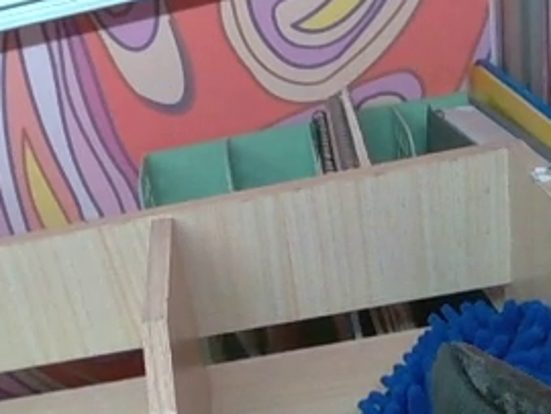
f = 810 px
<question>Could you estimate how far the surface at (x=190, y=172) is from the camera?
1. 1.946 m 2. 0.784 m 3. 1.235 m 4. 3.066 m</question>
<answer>2</answer>
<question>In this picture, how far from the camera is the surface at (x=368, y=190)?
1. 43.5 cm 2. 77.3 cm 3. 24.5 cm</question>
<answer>1</answer>
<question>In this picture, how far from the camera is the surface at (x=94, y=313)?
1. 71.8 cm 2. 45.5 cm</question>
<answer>2</answer>
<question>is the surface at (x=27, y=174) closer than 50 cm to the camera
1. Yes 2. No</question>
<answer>2</answer>
